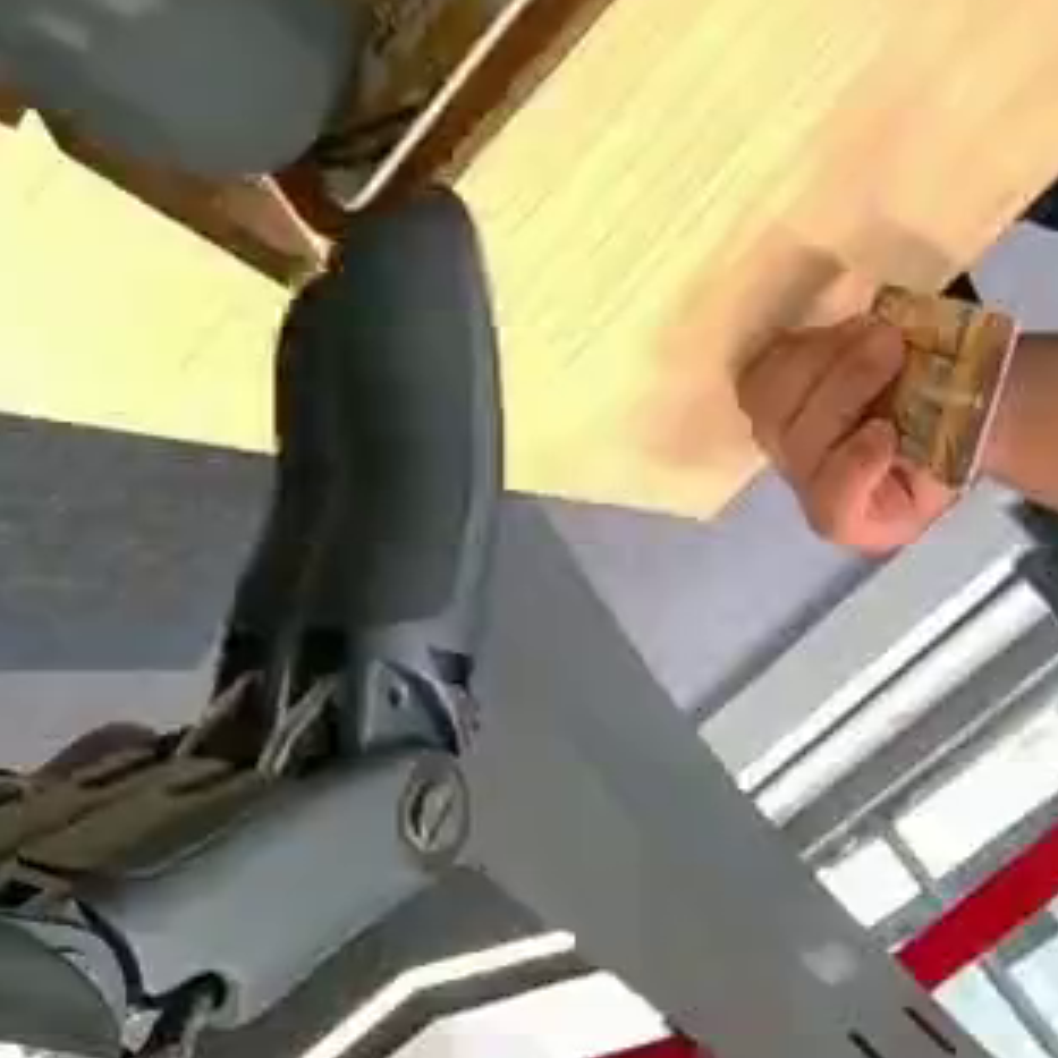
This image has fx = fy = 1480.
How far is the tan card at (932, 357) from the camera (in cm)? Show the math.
Real size: about 5.7 cm
Opposite edges: (902, 459), (951, 296)
Apparent size = sqrt((951 - 902)^2 + (459 - 296)^2) = 170 px
Depth = focal length * real size / apparent size = 1480 * 5.7 / 170 = 49.6 cm
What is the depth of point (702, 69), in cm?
38.5
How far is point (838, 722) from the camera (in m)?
3.690
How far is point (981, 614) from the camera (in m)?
3.552
